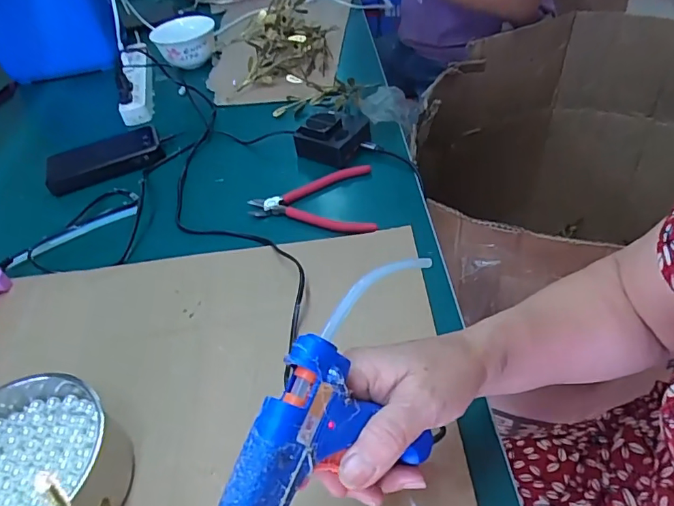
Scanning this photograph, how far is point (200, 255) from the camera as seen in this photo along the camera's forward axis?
1.711 feet

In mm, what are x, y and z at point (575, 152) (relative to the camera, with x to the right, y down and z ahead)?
(543, -229, 1074)

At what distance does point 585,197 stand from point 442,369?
3.357ft

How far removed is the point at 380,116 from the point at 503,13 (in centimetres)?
48.6

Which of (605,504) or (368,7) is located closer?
(605,504)

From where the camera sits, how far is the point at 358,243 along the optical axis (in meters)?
0.502

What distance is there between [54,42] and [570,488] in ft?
3.793

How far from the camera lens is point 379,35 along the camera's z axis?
3.830 feet

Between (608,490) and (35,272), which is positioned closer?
(608,490)

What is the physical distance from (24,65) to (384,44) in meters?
0.802

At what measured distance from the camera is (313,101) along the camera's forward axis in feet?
2.456

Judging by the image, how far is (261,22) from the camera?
872 mm

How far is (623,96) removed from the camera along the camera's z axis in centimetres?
104.2

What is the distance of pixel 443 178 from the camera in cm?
107.6

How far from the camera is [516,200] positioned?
1.143 m

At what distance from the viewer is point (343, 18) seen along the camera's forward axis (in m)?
1.111

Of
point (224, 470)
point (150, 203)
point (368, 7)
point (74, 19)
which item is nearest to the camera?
point (224, 470)

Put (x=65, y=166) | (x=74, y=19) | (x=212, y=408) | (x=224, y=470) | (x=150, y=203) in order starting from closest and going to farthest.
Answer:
1. (x=224, y=470)
2. (x=212, y=408)
3. (x=150, y=203)
4. (x=65, y=166)
5. (x=74, y=19)

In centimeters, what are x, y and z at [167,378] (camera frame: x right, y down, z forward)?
(-14.9, 11.1, 41.4)

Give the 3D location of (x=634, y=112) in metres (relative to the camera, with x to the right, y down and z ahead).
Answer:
(0.652, -0.309, 1.035)

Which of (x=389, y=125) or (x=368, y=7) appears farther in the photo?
(x=368, y=7)

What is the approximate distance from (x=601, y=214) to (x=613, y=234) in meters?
0.063

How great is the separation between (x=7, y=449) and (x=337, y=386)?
0.947 feet
